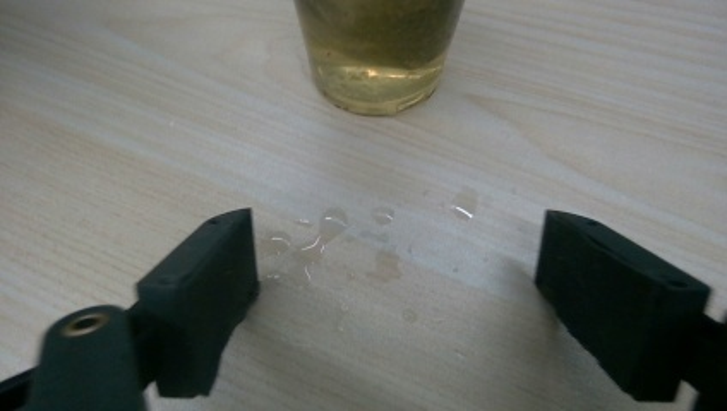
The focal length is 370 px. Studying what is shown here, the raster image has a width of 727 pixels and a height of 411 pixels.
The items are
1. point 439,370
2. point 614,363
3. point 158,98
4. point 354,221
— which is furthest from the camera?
point 158,98

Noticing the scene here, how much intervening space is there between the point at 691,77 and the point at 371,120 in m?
0.125

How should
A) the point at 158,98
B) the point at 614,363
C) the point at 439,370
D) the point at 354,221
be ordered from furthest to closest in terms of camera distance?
1. the point at 158,98
2. the point at 354,221
3. the point at 439,370
4. the point at 614,363

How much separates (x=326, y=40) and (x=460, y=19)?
79 millimetres

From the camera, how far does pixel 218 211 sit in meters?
0.115

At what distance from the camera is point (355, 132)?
13.0 centimetres

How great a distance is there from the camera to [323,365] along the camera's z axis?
9.3 cm

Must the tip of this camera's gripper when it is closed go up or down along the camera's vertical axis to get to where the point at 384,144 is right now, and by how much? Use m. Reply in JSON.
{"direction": "up", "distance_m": 0.027}

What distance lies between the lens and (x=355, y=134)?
0.427ft

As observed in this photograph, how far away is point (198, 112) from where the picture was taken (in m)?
0.136

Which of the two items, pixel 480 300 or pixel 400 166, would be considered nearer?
pixel 480 300

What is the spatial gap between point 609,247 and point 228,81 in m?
0.135

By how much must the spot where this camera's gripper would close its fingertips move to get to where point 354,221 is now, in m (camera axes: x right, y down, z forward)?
(-0.011, -0.001, 0.001)

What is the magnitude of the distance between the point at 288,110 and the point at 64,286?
3.42 inches

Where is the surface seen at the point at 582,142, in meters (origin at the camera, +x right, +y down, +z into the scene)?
(0.075, -0.021, 0.127)

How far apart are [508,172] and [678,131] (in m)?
0.065

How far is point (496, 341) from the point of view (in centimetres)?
9.6

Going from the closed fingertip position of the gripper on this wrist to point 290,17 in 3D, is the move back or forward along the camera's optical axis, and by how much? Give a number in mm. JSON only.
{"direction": "forward", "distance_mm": 50}

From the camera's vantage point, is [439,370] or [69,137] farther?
[69,137]

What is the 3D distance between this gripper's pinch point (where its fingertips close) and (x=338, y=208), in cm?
1.8

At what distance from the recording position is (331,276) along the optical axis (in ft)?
0.344

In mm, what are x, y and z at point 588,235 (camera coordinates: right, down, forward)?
(45, 6, 73)

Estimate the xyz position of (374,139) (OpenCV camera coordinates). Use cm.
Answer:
(0.4, -2.3, 12.9)

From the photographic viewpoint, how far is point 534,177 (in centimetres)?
12.1

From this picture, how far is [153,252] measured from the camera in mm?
109

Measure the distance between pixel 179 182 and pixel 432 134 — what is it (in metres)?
0.086
